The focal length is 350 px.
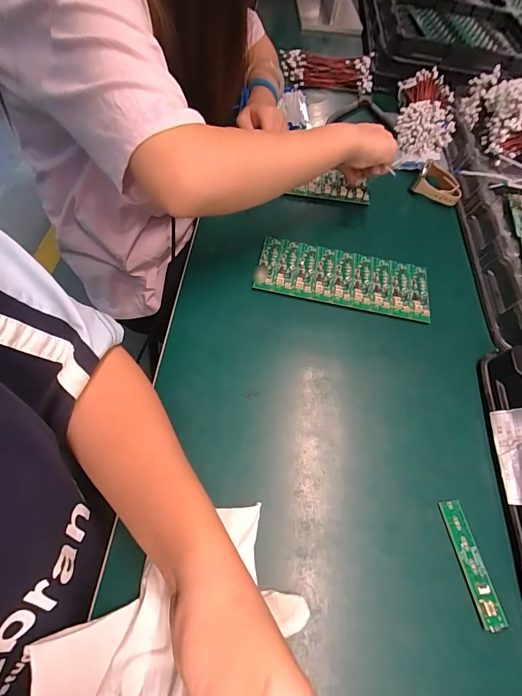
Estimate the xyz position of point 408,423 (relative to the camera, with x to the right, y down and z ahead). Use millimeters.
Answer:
(137, 70, 327)

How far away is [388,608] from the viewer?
0.828ft

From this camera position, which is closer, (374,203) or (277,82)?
(374,203)

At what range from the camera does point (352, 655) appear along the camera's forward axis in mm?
238

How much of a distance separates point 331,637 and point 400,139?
0.628 m

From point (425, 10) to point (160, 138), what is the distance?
856 millimetres

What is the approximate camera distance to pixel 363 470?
0.300m

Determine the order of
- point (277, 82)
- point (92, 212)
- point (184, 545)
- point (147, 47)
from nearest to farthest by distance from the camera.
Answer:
point (184, 545), point (147, 47), point (92, 212), point (277, 82)

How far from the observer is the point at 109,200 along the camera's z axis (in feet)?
1.538

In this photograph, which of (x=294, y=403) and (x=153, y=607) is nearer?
(x=153, y=607)

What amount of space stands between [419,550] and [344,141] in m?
0.374

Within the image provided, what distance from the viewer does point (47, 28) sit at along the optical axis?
0.294 m

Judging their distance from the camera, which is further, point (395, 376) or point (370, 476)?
point (395, 376)

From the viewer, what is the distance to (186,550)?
0.640 ft

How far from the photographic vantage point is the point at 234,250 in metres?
0.424

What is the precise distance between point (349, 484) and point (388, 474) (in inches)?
1.42

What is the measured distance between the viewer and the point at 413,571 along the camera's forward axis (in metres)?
0.265

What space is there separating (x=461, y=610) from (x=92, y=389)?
31.0 centimetres

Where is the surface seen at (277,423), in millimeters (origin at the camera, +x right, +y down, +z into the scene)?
(15, 67, 315)

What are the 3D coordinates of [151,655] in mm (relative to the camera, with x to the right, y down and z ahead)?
(-68, 191, 219)

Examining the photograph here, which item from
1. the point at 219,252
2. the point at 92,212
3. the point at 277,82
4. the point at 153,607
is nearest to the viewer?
the point at 153,607

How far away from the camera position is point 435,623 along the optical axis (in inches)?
9.84

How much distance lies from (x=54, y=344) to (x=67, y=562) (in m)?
0.144
